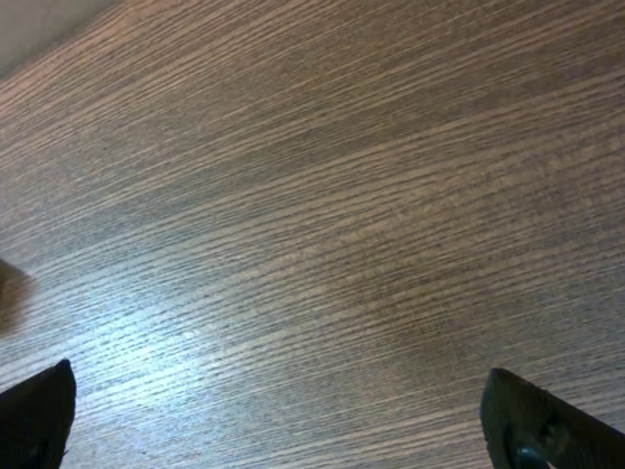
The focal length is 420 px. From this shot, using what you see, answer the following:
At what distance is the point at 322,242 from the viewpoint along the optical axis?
16.5cm

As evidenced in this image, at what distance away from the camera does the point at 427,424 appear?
0.154 m

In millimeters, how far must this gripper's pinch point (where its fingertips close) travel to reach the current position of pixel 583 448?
56

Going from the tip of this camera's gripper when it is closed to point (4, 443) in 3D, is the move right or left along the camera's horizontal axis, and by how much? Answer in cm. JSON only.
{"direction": "left", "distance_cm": 4.5}

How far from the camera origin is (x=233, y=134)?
0.571ft

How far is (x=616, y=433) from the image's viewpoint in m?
0.069

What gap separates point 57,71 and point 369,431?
212mm

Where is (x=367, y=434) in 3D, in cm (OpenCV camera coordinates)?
(2.0, 7.4, 15.8)

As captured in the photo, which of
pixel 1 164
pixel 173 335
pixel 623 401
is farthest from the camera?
pixel 1 164

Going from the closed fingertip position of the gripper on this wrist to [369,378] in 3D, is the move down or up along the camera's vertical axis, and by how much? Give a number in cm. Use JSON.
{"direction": "down", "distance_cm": 1.9}

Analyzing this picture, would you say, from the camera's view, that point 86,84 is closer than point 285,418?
No

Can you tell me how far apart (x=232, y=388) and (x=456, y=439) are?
85mm

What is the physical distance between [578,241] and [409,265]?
0.056 m

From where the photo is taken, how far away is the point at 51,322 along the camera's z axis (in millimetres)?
187

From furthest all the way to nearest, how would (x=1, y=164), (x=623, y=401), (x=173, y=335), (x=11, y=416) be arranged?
(x=1, y=164) > (x=173, y=335) > (x=623, y=401) > (x=11, y=416)

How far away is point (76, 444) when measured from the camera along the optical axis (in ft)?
0.593

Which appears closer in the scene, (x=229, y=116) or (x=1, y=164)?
(x=229, y=116)

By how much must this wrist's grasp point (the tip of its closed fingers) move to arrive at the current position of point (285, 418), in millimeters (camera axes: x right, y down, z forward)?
(-3, 37, 69)

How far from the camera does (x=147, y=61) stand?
18.4cm

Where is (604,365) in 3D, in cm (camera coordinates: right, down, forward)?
(9.5, 4.3, 14.5)

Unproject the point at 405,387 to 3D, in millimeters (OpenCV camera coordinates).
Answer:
(33, 56, 156)

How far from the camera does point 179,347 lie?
174 millimetres

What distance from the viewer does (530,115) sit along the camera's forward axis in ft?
0.505

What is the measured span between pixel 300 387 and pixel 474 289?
0.074m

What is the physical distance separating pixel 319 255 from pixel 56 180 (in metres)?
0.130

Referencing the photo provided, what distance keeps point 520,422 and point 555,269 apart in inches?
3.23
